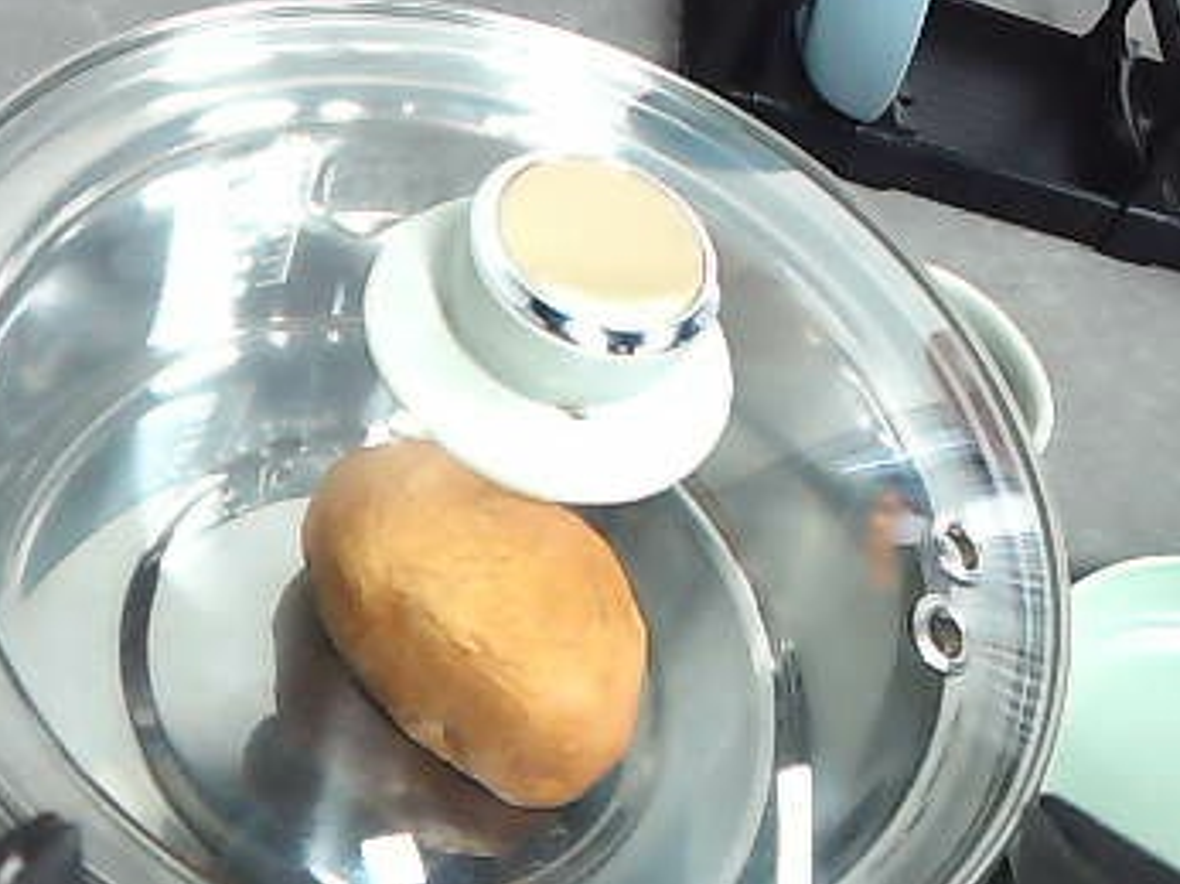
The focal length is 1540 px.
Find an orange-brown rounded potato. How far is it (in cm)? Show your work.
Pixel: (472, 602)
Edges: (310, 504), (631, 718)
Apparent size = √((631 − 310)² + (718 − 504)²) = 386 px
Actual size ≈ 8.9 cm
Depth = focal length × actual size / apparent size = 1540 × 8.9 / 386 = 35.5 cm
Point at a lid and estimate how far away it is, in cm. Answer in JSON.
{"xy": [114, 370], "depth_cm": 35.8}
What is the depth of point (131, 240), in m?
0.34
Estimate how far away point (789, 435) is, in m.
0.40
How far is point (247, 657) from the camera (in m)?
0.38
